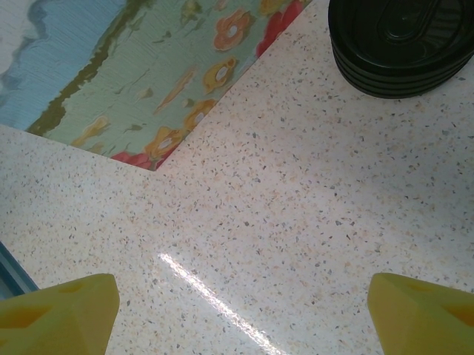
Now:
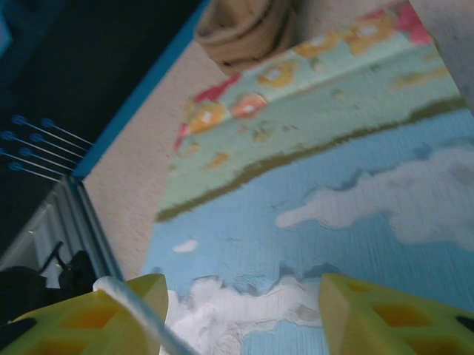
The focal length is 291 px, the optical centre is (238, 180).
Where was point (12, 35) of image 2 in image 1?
out of view
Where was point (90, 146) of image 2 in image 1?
out of view
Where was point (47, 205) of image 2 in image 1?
out of view
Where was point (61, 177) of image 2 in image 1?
out of view
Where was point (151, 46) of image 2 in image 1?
out of view
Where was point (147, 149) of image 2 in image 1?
out of view
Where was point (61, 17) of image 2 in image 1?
out of view
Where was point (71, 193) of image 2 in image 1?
out of view
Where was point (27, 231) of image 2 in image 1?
out of view
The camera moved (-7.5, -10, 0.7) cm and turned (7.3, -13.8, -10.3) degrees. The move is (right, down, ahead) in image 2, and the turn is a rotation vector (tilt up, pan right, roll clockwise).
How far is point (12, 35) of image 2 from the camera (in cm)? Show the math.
Match in image 1: out of view, so can't triangulate
Depth by eye ≈ 45.2 cm
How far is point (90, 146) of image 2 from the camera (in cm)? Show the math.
Match in image 1: out of view, so can't triangulate
Depth by eye ≈ 62.5 cm
